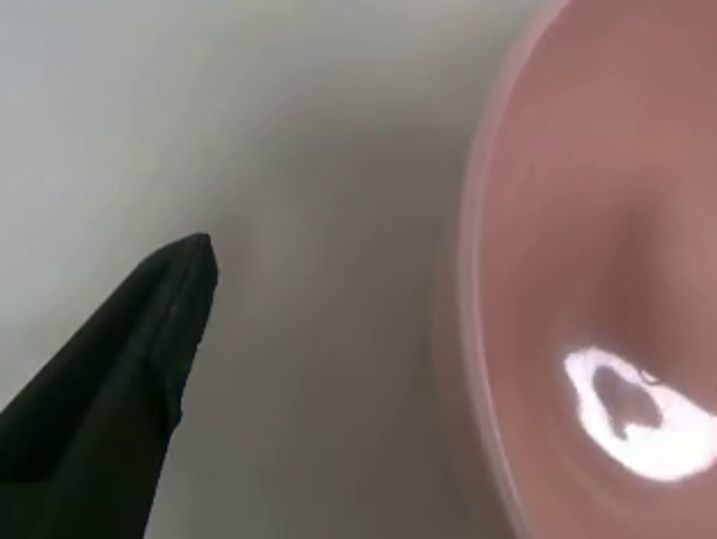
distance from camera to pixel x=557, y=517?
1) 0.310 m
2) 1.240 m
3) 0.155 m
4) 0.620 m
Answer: 3) 0.155 m
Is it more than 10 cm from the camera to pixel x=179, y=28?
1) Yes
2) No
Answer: 1) Yes
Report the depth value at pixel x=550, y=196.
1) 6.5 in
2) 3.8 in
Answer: 1) 6.5 in
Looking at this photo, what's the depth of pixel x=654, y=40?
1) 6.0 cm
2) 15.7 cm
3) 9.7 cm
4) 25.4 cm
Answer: 2) 15.7 cm
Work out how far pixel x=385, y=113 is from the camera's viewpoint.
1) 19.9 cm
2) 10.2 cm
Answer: 1) 19.9 cm
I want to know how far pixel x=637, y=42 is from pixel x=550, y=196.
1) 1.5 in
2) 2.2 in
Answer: 1) 1.5 in
